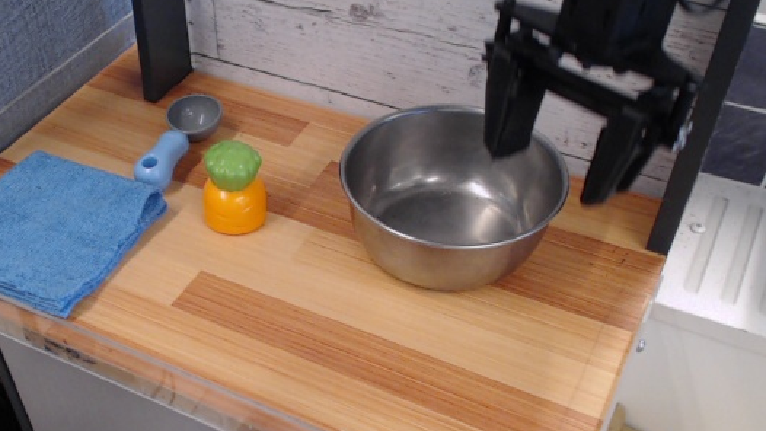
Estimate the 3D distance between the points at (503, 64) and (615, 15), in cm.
5.9
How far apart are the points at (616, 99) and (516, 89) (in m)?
0.047
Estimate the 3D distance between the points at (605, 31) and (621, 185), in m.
0.076
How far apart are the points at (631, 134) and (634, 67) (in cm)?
2.7
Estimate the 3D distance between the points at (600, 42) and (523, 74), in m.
0.043
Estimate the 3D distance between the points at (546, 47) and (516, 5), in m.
0.025
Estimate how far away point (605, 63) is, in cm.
36.6
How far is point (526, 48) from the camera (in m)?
0.401
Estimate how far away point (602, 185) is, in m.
0.385
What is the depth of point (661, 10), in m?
0.374
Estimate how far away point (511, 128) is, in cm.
42.2
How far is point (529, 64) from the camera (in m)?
0.402
